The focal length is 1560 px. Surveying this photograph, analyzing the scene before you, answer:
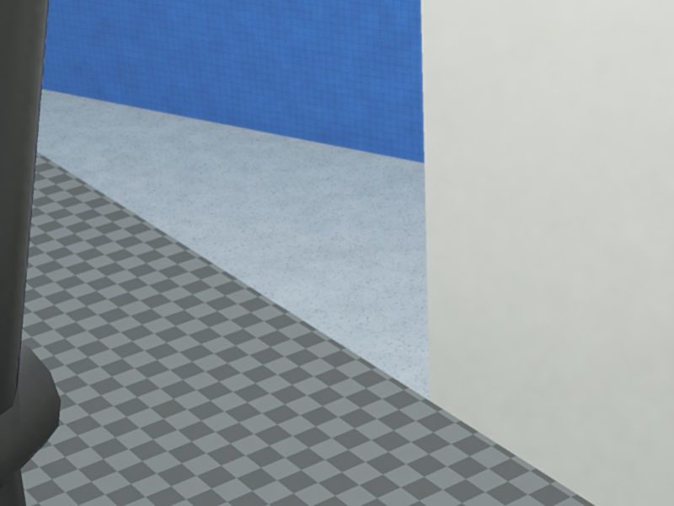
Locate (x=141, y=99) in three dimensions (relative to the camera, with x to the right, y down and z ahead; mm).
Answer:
(-541, -424, 4324)

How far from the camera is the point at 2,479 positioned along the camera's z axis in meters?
0.837

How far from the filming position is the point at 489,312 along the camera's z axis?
157.6 cm

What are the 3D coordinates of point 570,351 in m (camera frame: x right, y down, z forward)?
(0.235, 0.099, 1.569)

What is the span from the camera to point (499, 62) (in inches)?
57.49

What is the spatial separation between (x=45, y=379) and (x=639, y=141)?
75.5 cm

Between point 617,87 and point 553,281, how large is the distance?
0.698 ft

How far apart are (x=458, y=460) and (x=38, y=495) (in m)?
0.308

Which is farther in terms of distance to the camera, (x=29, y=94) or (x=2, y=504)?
(x=2, y=504)

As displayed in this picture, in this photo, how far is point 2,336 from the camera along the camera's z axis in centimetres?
80.4

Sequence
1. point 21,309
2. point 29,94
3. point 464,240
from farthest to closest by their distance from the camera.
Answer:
1. point 464,240
2. point 21,309
3. point 29,94

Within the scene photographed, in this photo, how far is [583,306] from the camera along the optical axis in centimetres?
154.4

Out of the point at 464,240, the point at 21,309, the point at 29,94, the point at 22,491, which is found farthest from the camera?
the point at 464,240

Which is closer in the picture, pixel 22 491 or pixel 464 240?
pixel 22 491

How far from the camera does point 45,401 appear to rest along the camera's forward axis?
0.868 meters

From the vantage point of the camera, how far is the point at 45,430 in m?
0.873

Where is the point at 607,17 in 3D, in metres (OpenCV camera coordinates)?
(0.245, -0.213, 1.412)

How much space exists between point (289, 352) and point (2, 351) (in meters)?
0.517

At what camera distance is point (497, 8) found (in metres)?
1.438

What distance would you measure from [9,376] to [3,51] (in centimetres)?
19.3

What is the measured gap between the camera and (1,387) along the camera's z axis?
0.822 metres

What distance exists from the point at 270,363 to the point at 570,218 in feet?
1.236
